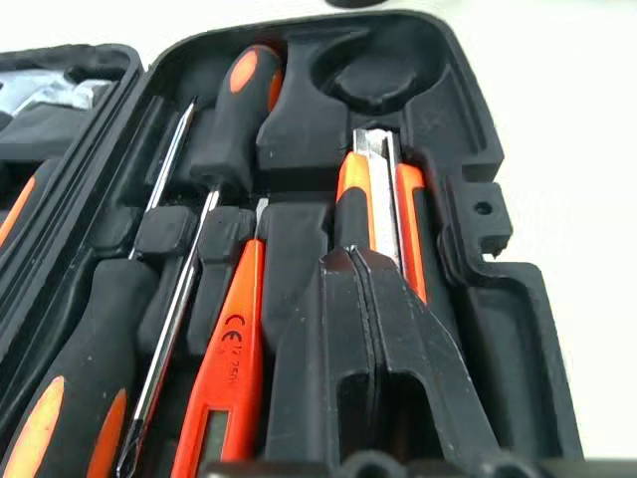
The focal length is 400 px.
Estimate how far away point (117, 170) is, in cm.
15.3
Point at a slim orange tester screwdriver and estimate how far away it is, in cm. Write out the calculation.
Pixel: (231, 358)
Edges: (205, 355), (263, 369)
Size in the image = sqrt((263 - 205)**2 + (369 - 355)**2) = 60 px
Actual size ~ 1.6 cm
Distance from the camera = focal length * actual size / size in the image = 400 * 1.6 / 60 = 10.7 cm
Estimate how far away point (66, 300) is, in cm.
12.1
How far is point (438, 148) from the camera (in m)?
0.133
